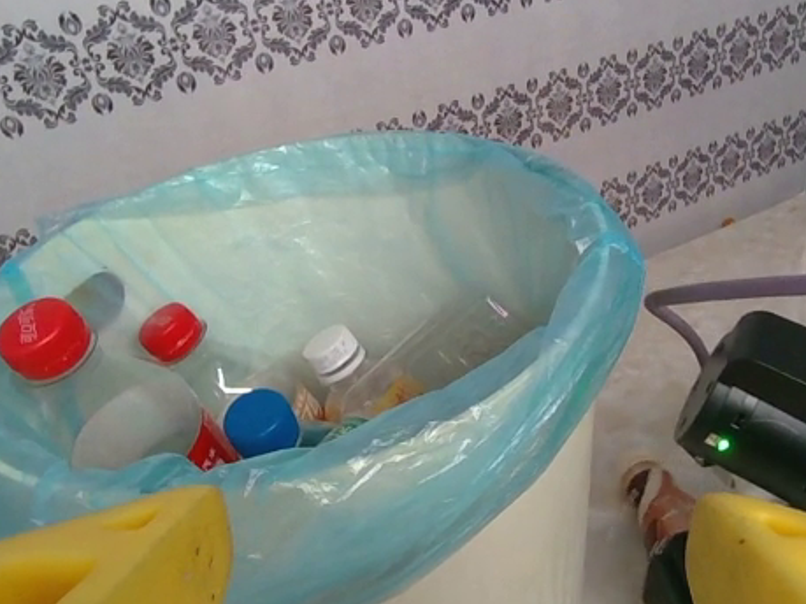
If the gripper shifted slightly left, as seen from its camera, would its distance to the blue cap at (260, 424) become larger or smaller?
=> Smaller.
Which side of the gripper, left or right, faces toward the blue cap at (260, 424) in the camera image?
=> Left.
